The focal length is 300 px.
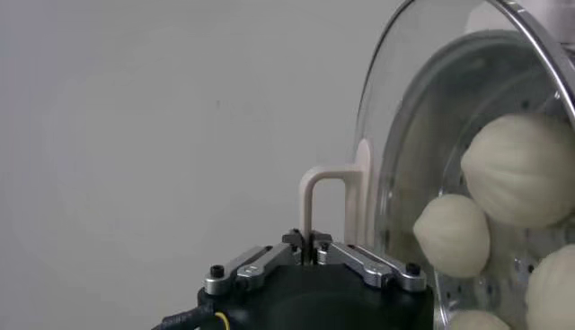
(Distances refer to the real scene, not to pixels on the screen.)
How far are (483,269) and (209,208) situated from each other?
402 millimetres

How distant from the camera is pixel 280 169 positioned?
0.504 m

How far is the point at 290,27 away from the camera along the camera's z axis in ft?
1.591

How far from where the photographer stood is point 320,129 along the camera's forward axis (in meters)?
0.497

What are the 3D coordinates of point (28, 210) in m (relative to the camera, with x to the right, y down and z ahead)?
(-0.480, 0.078, 0.534)

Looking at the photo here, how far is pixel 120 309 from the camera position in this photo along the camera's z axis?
0.539 meters

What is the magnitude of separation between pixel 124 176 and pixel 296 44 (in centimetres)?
37.4

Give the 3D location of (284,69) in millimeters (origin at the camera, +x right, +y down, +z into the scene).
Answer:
(-10, -163, 490)

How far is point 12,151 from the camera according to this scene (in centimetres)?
52.6

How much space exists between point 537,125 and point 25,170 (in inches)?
28.42

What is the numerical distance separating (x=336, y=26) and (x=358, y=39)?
0.135 ft

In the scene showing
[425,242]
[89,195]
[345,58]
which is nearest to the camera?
[425,242]

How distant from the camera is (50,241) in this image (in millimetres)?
537

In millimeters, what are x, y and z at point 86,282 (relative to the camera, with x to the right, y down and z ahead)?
(-376, 212, 539)

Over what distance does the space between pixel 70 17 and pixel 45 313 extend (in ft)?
1.767

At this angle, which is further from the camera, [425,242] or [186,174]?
[186,174]

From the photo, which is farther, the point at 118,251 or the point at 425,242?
the point at 118,251

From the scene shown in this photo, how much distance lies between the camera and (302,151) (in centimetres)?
50.0

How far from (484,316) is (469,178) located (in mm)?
134

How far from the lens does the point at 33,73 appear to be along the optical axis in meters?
0.511

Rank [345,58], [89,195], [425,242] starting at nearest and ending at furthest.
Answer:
[425,242], [345,58], [89,195]

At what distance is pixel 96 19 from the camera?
1.627 feet
